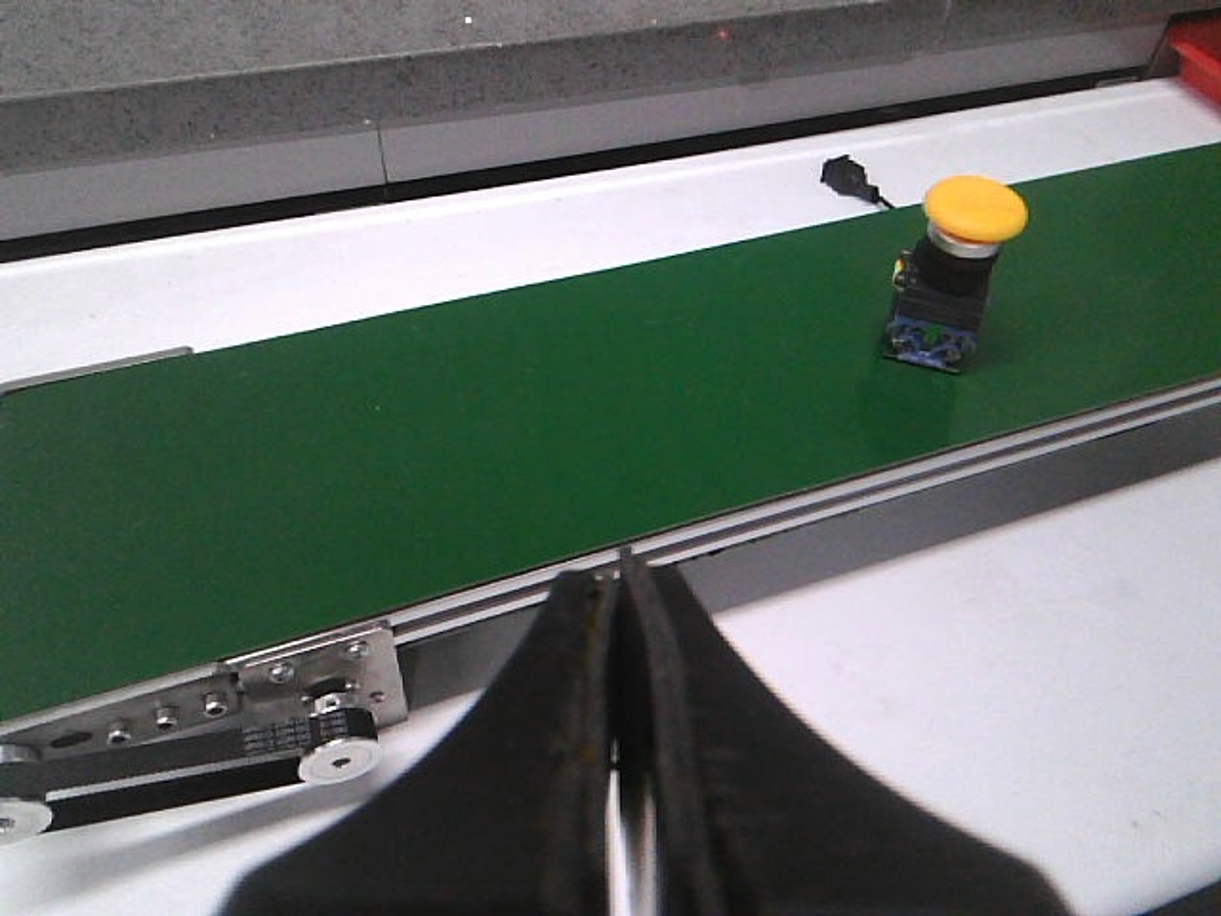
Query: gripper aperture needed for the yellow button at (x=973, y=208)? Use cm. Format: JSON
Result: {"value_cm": 3.6}
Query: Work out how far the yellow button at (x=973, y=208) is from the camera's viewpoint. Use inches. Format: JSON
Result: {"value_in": 14.1}
